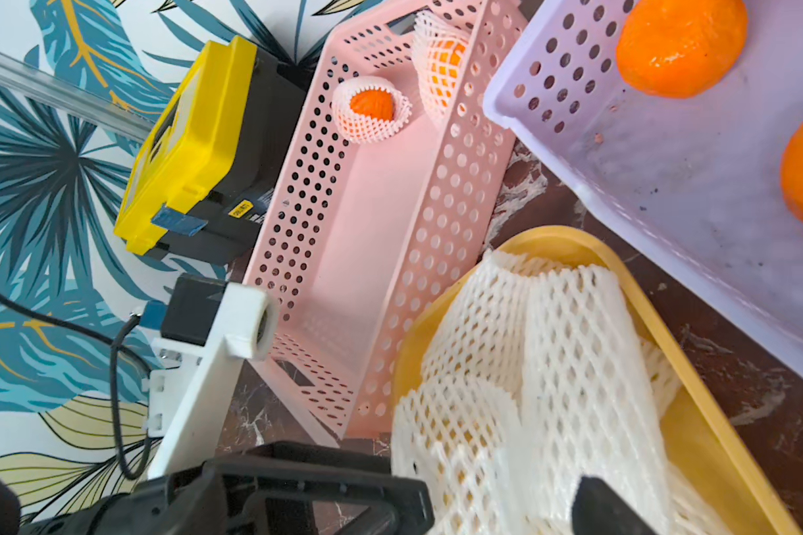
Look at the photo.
Question: For alignment with the pink basket at 376,226, would you move the gripper left or right? Answer in a sentence.
Answer: The pink basket at 376,226 lies to the gripper's left.

Question: How far forward along the approach axis does the pink basket at 376,226 sit relative to the gripper's fingertips? No need to be exact. Answer in a sentence.
Answer: The approach-axis offset between the TCP and the pink basket at 376,226 is 37 centimetres.

